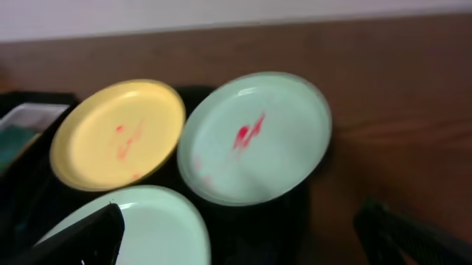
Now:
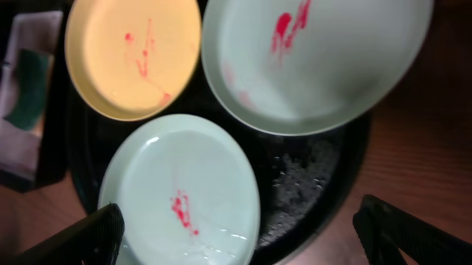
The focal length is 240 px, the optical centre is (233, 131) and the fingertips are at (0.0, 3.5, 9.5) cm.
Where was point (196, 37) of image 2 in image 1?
[176, 135]
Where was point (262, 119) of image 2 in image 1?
[219, 197]
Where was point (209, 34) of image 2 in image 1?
[188, 132]
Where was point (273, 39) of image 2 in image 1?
[235, 141]
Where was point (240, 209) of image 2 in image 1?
out of view
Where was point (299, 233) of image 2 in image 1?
out of view
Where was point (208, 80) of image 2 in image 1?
[178, 164]
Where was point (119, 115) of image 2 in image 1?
[83, 185]
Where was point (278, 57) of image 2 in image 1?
[237, 153]
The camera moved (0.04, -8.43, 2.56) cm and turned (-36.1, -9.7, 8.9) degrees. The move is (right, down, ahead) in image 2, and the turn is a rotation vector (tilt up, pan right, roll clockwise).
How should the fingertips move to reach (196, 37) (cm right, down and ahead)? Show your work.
Match in image 1: (176, 135)
Lens distortion: small
With the camera's turn undone = (176, 135) rotated by (36.1, 9.7, -8.9) degrees = (200, -27)
Shift in y = -27 − 37 = -64 px
Pixels from centre = -27 − 131 = -158 px
Depth = (focal length × move down − pixels from centre × move ahead) ÷ shift = (240 × (-8.43) − (-158) × 2.56) ÷ (-64) = (-2023.2 − (-404.48)) ÷ (-64) = -1618.72 ÷ (-64) = 25.3 cm
Right of the camera = (x − centre x) × depth ÷ focal length = (196 − 233) × 25.3 ÷ 240 = -3.9 cm
Down from the camera = (y − centre y) × depth ÷ focal length = (37 − 131) × 25.3 ÷ 240 = -9.9 cm
From the fingertips = (right, down, depth) − fingertips = (-3.9, -9.9, 25.3) − (0.0, 3.5, 9.5) = (-3.9, -13.4, 15.8) cm
Would the fingertips close on that exact spot? no
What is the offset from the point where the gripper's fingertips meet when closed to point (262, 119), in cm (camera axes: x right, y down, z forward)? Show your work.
Match in image 1: (219, 197)
Lens distortion: small
With the camera's turn undone = (219, 197) rotated by (36.1, 9.7, -8.9) degrees = (260, 38)
Shift in y = 38 − 119 = -81 px
Pixels from centre = 38 − 131 = -93 px
Depth = (focal length × move down − pixels from centre × move ahead) ÷ shift = (240 × (-8.43) − (-93) × 2.56) ÷ (-81) = (-2023.2 − (-238.08)) ÷ (-81) = -1785.12 ÷ (-81) = 22.0 cm
Right of the camera = (x − centre x) × depth ÷ focal length = (262 − 233) × 22.0 ÷ 240 = 2.7 cm
Down from the camera = (y − centre y) × depth ÷ focal length = (119 − 131) × 22.0 ÷ 240 = -1.1 cm
From the fingertips = (right, down, depth) − fingertips = (2.7, -1.1, 22.0) − (0.0, 3.5, 9.5) = (2.7, -4.6, 12.5) cm
Would the fingertips close on that exact spot? no
